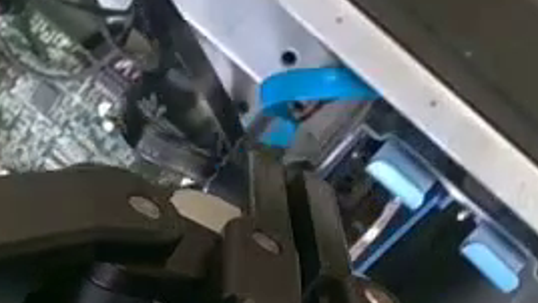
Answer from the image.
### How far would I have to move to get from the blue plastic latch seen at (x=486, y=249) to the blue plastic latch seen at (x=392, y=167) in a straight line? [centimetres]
Estimated: 3.1 cm.

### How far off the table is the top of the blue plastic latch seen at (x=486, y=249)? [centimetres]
It reaches 15.3 cm.

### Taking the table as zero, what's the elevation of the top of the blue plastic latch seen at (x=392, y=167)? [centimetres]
It reaches 15.0 cm.

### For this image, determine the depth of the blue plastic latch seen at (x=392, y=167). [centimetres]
Roughly 19.6 cm from the viewpoint.

